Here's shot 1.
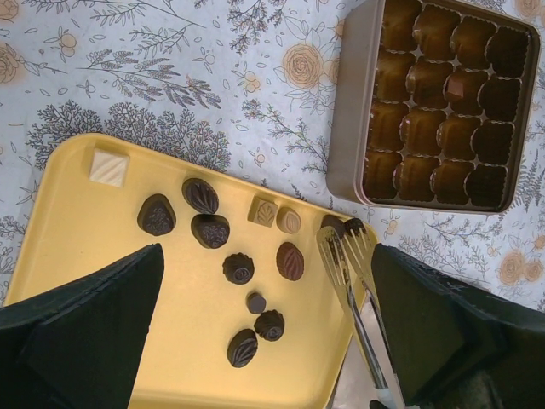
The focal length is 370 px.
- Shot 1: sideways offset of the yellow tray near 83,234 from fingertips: Left by 152 millimeters
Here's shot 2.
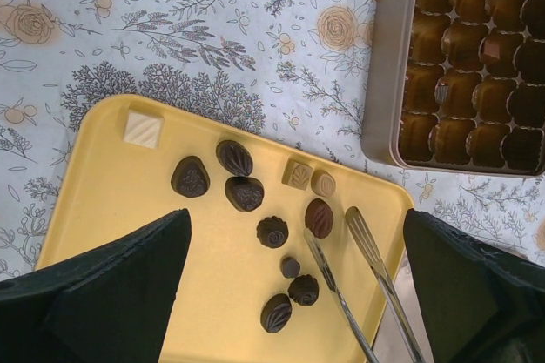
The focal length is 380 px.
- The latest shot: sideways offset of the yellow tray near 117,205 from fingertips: Left by 148 millimeters
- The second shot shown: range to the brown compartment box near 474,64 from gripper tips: 279 millimeters
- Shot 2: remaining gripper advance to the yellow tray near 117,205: 89 millimeters
